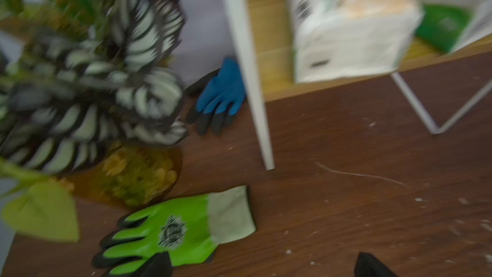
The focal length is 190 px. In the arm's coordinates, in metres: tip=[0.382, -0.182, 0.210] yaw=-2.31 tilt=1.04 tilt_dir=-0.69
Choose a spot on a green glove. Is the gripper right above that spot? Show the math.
Green glove: pixel (177, 229)
Spot straight below the gripper: (271, 268)
Offset right in the image ≈ -0.134 m
Offset up in the image ≈ 0.046 m
Image right, in the arm's axes = (cos(yaw), sin(yaw)) = (cos(-2.31), sin(-2.31)) = (-0.674, -0.739)
Image up, in the arm's axes = (-sin(yaw), cos(yaw)) = (0.739, -0.674)
Move = offset right × image right + offset up × image up = -0.134 × (-0.674, -0.739) + 0.046 × (0.739, -0.674) = (0.124, 0.068) m
Goal = tip + move = (0.382, -0.182) + (0.124, 0.068) = (0.506, -0.114) m
Distance to move = √(0.124² + 0.068²) = 0.141 m
Lined up (within 0.02 m)? 0.141 ≥ 0.02, so no
